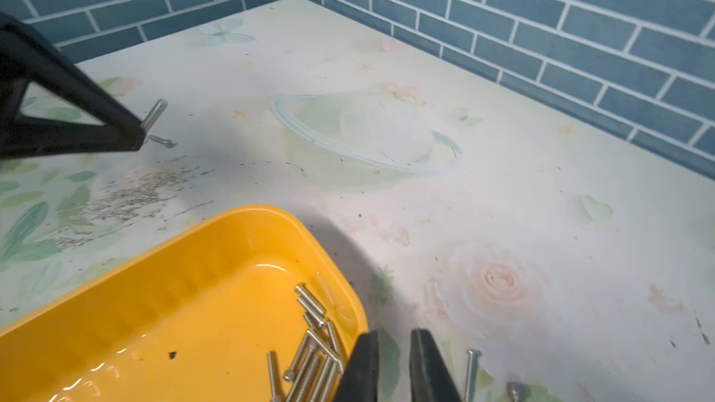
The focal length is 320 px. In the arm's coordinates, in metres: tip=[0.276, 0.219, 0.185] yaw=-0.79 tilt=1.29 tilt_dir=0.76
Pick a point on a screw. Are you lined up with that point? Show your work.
Screw: pixel (474, 353)
Spot straight below the gripper: below the image
Gap right in the image ≈ 0.081 m
Gap up in the image ≈ 0.058 m
Image right, in the arm's axes = (cos(yaw), sin(yaw)) = (cos(-0.79), sin(-0.79)) = (0.704, -0.710)
Image up, in the arm's axes = (-sin(yaw), cos(yaw)) = (0.710, 0.704)
Move = gap right × image right + gap up × image up = 0.081 × (0.704, -0.710) + 0.058 × (0.710, 0.704) = (0.098, -0.017) m
New position = tip + move = (0.276, 0.219) + (0.098, -0.017) = (0.374, 0.202) m
Length of the move = √(0.098² + (-0.017)²) = 0.099 m
Lined up (within 0.02 m)? 0.099 ≥ 0.02, so no
